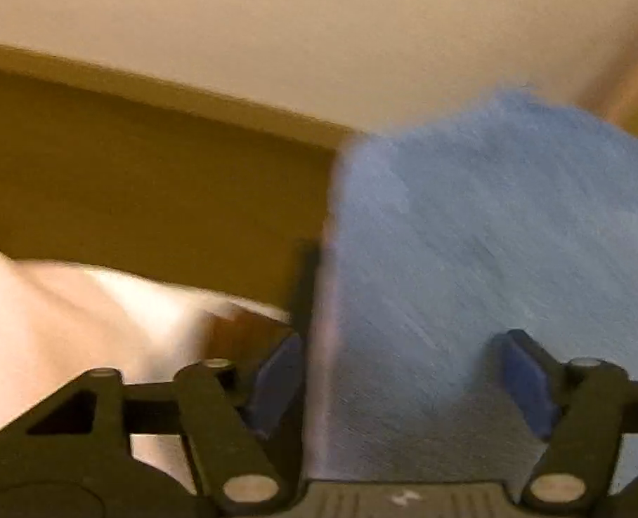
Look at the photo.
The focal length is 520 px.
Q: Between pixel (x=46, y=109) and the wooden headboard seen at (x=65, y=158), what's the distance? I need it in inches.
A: 6.6
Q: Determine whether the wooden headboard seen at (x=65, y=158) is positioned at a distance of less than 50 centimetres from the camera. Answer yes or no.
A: no
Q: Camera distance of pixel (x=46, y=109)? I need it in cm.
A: 112.0
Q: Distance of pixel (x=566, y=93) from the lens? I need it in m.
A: 1.118
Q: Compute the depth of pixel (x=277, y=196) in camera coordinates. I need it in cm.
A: 117.6
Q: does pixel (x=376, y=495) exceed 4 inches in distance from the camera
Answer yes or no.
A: no
